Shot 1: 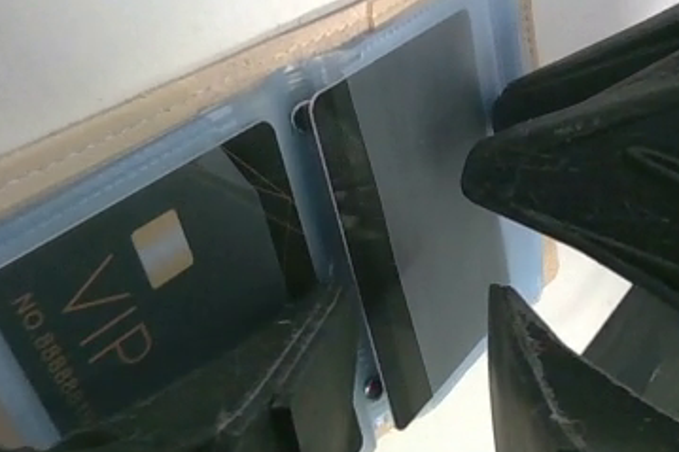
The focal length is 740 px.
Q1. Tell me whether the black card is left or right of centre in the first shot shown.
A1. left

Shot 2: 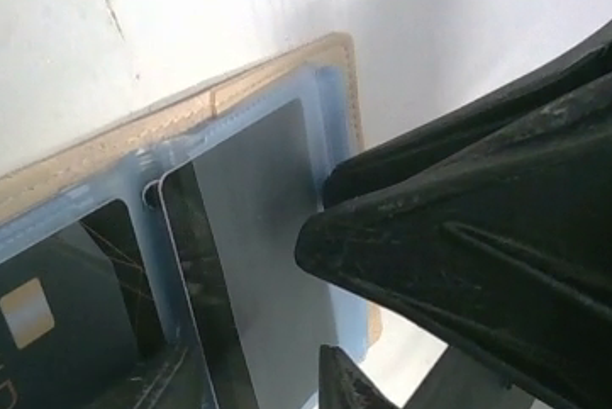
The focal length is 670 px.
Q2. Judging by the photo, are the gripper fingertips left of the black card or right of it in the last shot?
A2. right

